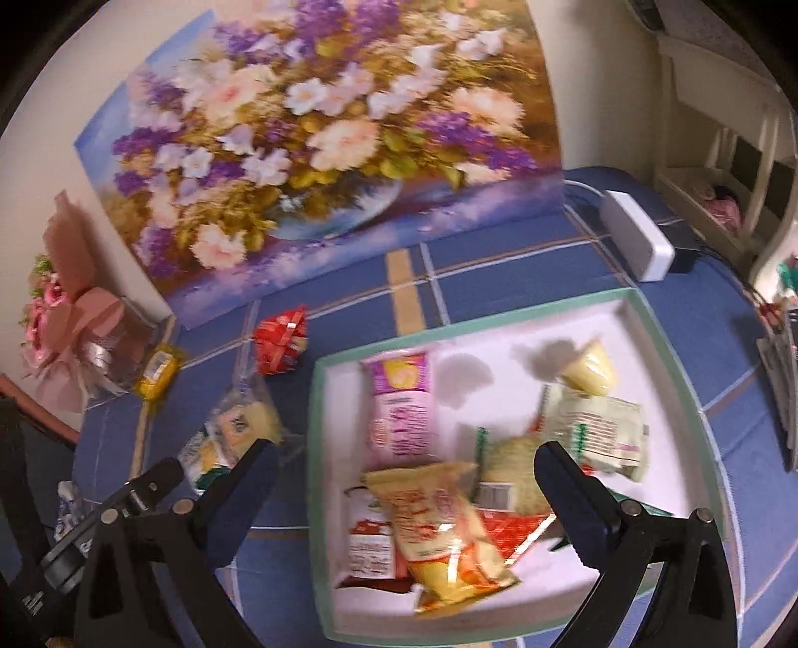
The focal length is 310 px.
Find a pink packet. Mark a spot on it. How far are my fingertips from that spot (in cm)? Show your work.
Where the fingertips would meet: pixel (406, 435), depth ≈ 12.9 cm
Pink packet: pixel (403, 437), depth ≈ 19.6 cm
Ahead = object depth − fingertip depth = 19.6 − 12.9 = 6.7 cm
Right of the fingertips ≈ -0.2 cm
Down from the fingertips ≈ 2.0 cm
Straight-line distance = √(ahead² + right² + down²) = √(6.7² + (-0.2)² + 2.0²) = 7.0 cm
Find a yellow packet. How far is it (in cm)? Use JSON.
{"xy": [447, 550], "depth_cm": 13.8}
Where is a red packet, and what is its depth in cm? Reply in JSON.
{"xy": [281, 338], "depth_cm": 26.6}
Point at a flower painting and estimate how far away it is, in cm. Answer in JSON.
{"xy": [281, 145], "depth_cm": 25.1}
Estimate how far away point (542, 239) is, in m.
0.308
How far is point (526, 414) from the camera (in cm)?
21.4
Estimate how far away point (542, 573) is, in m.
0.149
